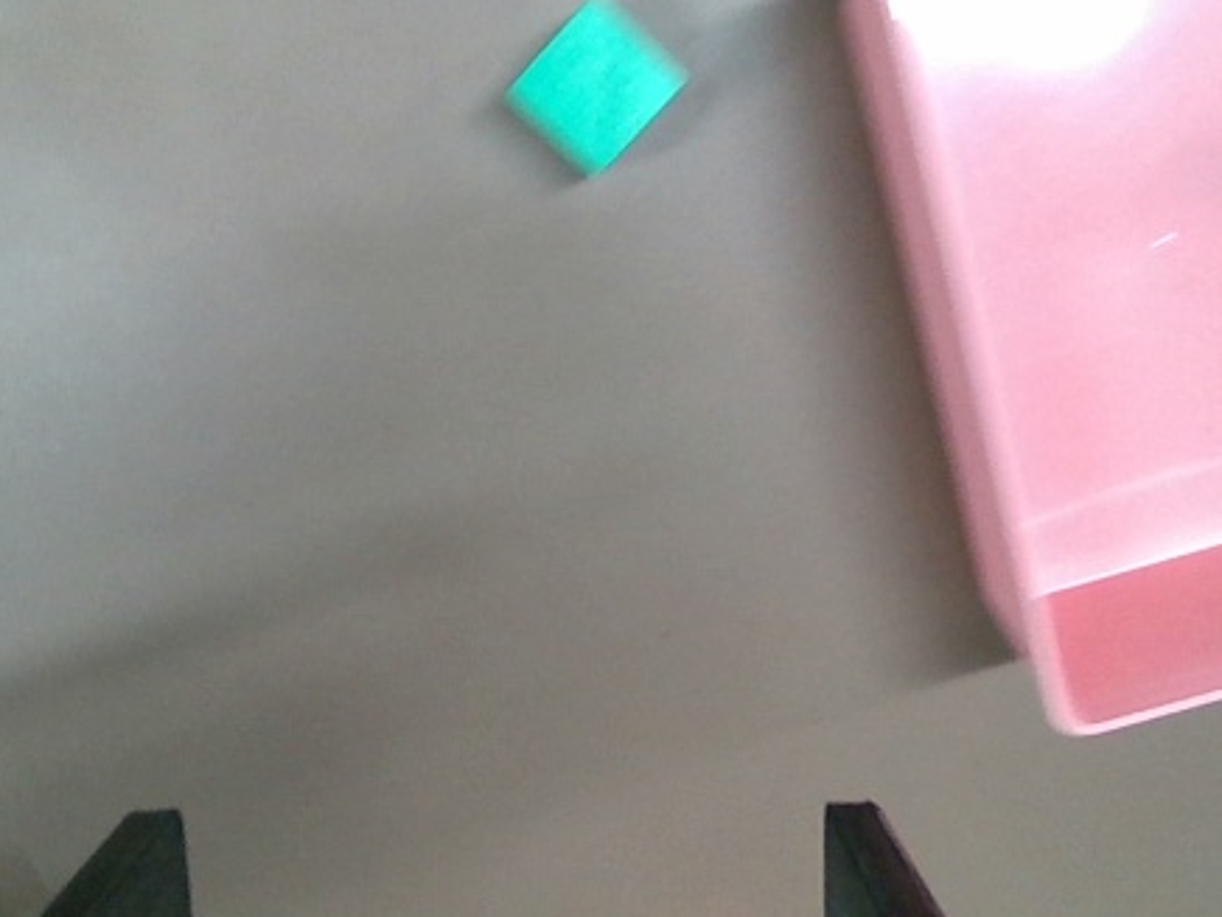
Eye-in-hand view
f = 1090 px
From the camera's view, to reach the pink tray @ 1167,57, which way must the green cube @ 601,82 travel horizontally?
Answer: right
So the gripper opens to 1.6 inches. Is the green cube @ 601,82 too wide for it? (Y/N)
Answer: Y
